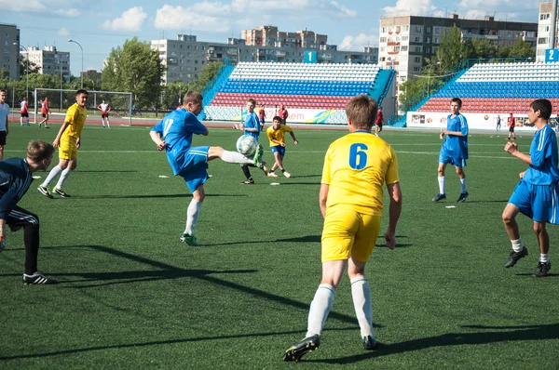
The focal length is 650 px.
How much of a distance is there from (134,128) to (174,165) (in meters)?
36.5

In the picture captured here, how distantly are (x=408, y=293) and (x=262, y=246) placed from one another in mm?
2557

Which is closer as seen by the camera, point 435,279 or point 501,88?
point 435,279

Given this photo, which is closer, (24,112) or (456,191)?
(456,191)

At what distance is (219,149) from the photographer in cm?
848

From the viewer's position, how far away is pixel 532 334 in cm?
521

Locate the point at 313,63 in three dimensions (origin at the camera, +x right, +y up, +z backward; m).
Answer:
(3.80, 13.60, -72.94)

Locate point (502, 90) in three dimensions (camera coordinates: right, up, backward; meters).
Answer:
(20.31, 8.61, -59.34)

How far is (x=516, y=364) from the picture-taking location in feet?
14.8

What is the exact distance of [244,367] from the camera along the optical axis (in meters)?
4.34

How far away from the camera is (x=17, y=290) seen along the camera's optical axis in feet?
19.9

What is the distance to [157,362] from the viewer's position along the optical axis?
14.4 ft

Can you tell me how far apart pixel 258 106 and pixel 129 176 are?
47824 mm

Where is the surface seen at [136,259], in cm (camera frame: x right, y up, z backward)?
(-164, -86, -746)

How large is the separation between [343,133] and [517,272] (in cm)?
3998

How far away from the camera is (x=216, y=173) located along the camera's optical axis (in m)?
18.0

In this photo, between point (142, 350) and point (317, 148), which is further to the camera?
point (317, 148)

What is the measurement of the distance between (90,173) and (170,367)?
528 inches

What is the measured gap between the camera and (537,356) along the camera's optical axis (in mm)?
4691

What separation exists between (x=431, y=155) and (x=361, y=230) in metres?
22.4

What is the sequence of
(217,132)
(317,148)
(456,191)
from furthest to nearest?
(217,132) → (317,148) → (456,191)

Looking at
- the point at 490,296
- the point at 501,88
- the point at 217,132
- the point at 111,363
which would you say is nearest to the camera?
the point at 111,363

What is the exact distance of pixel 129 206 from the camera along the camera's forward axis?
37.9 ft
